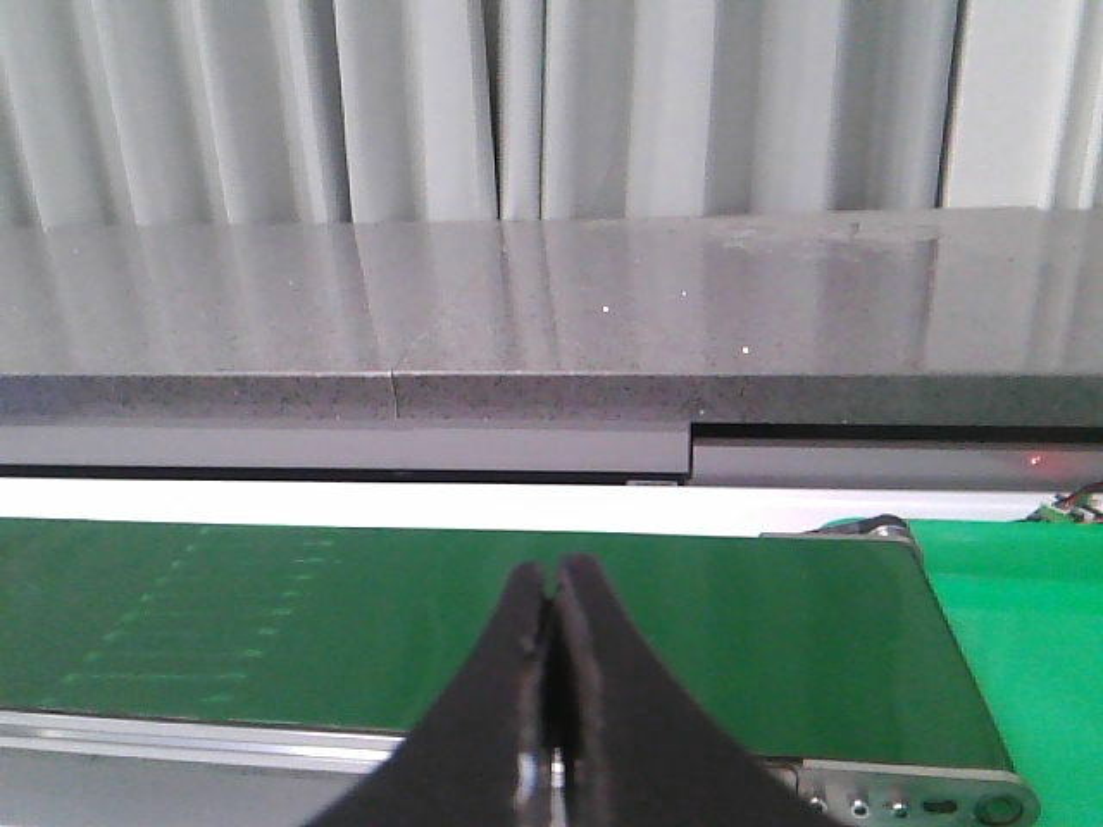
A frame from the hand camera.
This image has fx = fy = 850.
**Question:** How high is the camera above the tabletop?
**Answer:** The camera is at 264 millimetres.

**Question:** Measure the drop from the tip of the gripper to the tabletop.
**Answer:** The tips are 184 millimetres up.

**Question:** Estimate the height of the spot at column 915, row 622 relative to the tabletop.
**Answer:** It's 0 millimetres up.

